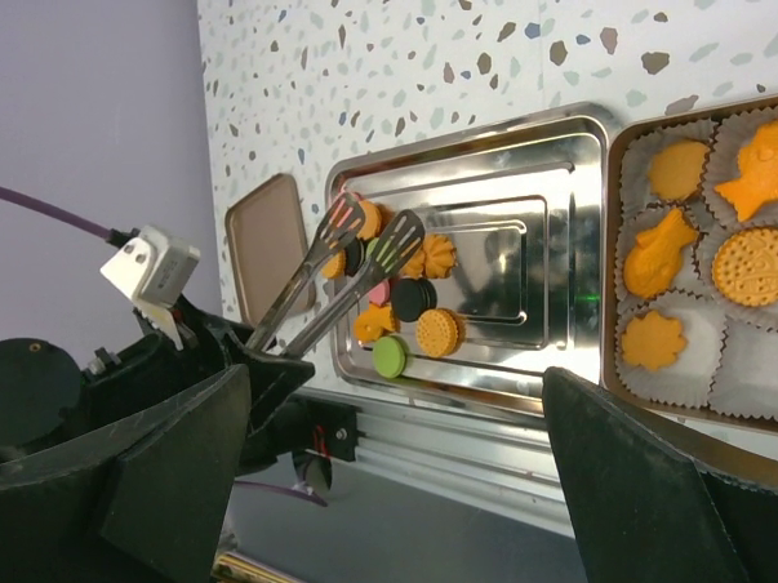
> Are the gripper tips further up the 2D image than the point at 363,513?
Yes.
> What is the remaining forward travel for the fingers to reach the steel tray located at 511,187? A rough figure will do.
28cm.
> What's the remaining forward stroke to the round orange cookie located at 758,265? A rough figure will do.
14cm.
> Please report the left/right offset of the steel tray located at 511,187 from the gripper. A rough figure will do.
10cm to the right.
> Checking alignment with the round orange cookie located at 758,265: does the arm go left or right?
Right.
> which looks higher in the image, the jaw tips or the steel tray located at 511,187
The steel tray located at 511,187.
